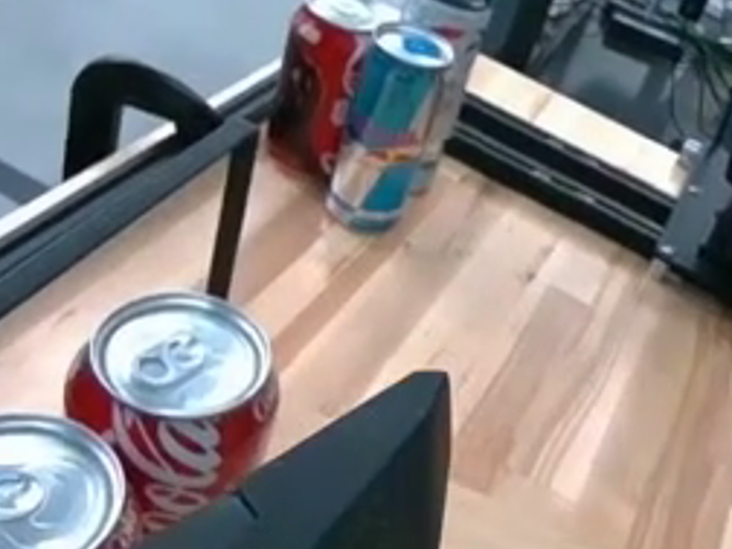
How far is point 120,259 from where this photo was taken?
1.955ft

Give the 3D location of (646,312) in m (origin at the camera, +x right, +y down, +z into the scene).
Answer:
(0.207, 0.028, 0.675)

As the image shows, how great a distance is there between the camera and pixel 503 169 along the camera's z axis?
29.74 inches

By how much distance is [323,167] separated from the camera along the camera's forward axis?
68.0 cm

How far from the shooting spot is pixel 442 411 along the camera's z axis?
4.03 inches

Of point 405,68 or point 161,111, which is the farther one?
point 161,111

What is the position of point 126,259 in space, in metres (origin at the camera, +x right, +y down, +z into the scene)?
(-0.135, -0.009, 0.596)

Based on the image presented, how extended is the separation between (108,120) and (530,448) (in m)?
0.360

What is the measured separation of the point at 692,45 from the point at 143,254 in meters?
2.447

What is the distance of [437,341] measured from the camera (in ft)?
1.981

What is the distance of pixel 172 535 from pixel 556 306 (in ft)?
1.968

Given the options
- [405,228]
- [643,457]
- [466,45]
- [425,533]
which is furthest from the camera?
[405,228]

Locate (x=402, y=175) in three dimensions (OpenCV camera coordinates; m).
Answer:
(0.027, -0.067, 0.649)

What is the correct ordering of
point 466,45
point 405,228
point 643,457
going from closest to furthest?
point 643,457, point 466,45, point 405,228

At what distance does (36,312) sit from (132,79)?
187mm

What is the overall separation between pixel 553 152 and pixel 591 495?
13.32 inches

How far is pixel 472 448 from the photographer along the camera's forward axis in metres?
0.542

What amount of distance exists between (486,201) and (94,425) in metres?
0.468

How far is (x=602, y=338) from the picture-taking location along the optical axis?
0.641m

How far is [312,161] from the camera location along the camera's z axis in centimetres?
68.6

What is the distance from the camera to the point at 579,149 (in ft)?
2.618

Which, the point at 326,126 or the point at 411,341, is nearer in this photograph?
the point at 411,341

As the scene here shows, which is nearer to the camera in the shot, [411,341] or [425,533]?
[425,533]
